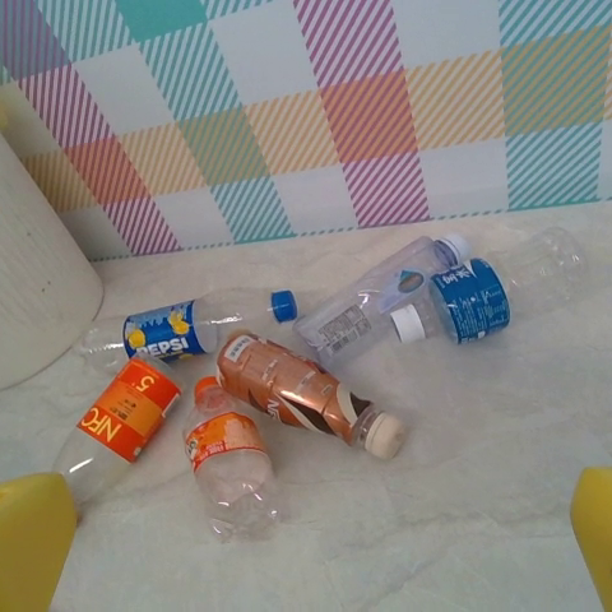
* **the brown-labelled bottle at x=286, y=385 span across:** 49 millimetres.
* **the brown-labelled bottle at x=286, y=385 span:** 168 millimetres.
* **true width of the orange-label bottle at x=128, y=413:** 75 millimetres.
* **the orange-label bottle at x=128, y=413 distance from viewpoint:** 429 millimetres.
